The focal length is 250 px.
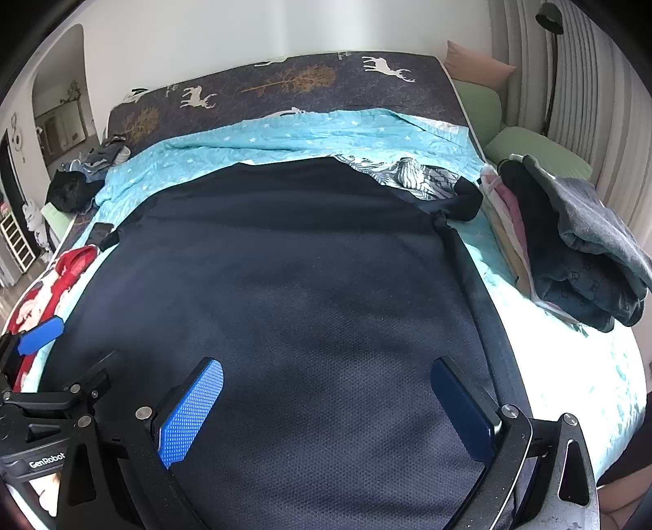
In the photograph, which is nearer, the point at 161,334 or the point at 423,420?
the point at 423,420

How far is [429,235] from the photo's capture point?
10.49 inches

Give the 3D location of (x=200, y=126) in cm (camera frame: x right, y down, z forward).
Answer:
(-59.1, -73.0, 91.3)

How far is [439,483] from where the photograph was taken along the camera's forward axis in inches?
4.09

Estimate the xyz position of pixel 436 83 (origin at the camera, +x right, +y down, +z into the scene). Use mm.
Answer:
(511, -916, 807)

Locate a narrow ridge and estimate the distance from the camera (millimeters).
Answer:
(476,293), 205 millimeters

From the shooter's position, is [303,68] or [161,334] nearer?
[161,334]

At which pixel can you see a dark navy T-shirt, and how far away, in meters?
(277,285), 0.223 meters

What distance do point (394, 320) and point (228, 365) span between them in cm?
13.3

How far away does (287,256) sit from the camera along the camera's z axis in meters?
0.25

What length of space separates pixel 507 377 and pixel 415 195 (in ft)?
0.98

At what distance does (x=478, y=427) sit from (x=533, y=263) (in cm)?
26.7

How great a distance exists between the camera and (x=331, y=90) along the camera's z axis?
33.43 inches

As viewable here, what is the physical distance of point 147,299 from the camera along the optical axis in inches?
8.69

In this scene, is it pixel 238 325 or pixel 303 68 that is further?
pixel 303 68

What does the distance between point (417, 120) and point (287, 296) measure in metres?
0.90

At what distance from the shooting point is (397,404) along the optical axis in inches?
5.81

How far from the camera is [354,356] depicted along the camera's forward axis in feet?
0.57

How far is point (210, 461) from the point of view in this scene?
118 millimetres
